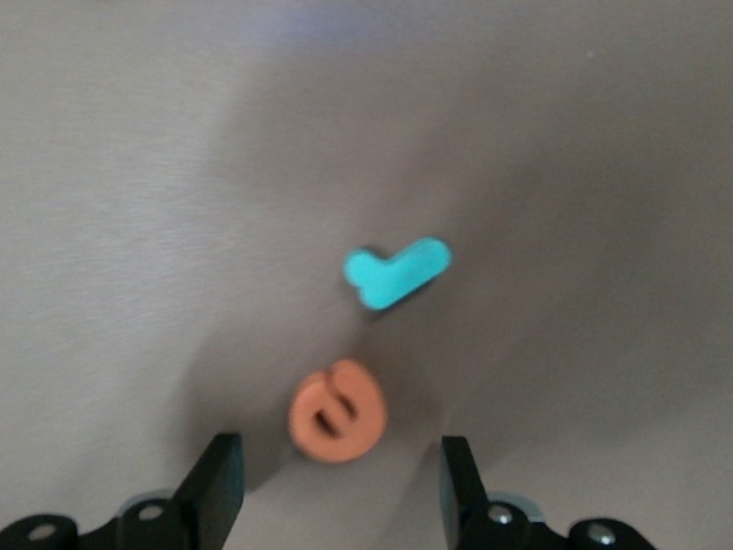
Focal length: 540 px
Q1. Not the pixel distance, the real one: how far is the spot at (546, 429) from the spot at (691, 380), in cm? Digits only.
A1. 4.6

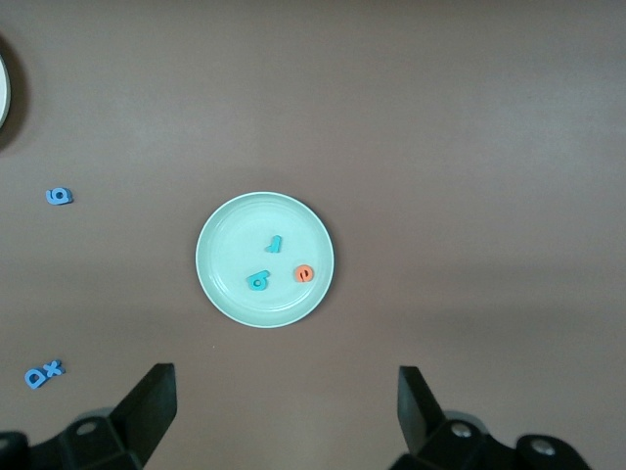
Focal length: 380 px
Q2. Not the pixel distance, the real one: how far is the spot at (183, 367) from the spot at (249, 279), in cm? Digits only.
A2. 18.6

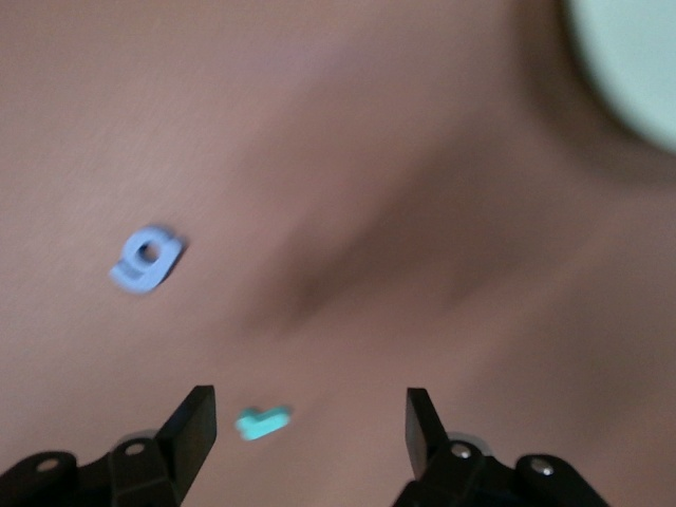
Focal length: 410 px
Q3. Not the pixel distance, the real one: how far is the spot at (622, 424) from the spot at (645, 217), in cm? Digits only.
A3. 14.2

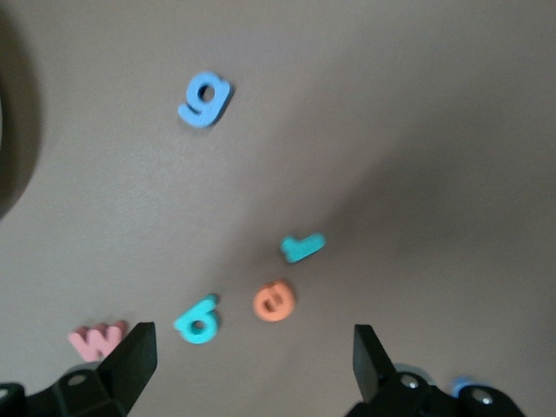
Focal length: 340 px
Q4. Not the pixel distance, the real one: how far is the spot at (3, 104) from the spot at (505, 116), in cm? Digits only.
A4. 32.4

